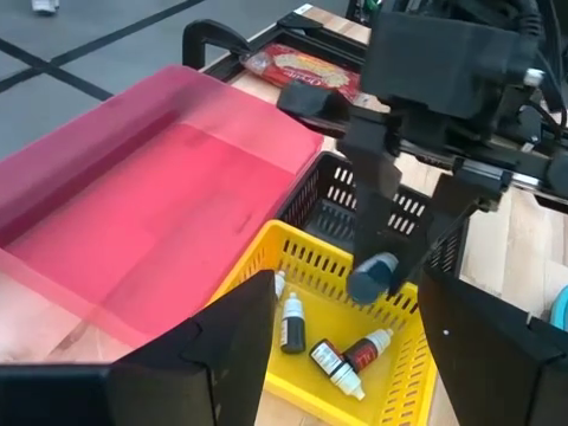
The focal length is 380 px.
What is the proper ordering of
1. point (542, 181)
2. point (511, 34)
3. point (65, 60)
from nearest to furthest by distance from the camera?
point (511, 34) → point (542, 181) → point (65, 60)

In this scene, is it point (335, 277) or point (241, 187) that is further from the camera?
point (241, 187)

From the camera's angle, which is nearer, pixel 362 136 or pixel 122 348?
pixel 362 136

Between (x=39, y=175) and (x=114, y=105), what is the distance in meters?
0.09

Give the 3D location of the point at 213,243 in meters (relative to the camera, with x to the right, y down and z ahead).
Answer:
(-0.063, 0.027, 0.355)

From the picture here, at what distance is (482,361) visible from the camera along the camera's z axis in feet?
0.23

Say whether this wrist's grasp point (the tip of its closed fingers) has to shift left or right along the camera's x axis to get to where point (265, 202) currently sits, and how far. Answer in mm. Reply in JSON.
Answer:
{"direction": "left", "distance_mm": 38}

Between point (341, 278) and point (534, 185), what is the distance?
17.0 centimetres

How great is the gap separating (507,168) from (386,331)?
17.7 centimetres

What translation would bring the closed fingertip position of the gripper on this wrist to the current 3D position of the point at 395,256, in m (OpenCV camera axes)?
(0.044, 0.004, 0.105)

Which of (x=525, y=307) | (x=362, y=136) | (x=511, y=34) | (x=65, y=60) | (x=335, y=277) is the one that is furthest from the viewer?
(x=65, y=60)

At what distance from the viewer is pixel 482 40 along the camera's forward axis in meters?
0.13

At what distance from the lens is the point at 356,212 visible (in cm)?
21.8

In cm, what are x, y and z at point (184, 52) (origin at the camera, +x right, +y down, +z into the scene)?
(-14.4, -23.3, 57.2)

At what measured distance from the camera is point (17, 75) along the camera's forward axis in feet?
6.22

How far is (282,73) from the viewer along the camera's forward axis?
0.54 m

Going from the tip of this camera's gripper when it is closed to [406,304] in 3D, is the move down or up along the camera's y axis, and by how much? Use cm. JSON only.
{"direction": "down", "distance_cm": 5.3}

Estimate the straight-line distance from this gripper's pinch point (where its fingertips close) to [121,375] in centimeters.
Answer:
8.0

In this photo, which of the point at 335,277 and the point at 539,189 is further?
the point at 335,277

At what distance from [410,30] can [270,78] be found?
416 mm

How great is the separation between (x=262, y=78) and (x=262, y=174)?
19.6 centimetres

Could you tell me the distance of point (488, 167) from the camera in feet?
0.58

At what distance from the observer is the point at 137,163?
406mm

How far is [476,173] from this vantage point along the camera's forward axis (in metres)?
0.18

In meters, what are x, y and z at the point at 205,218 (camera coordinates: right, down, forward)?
(-0.074, 0.005, 0.372)

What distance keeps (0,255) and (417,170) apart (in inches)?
16.27

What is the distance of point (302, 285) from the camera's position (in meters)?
0.33
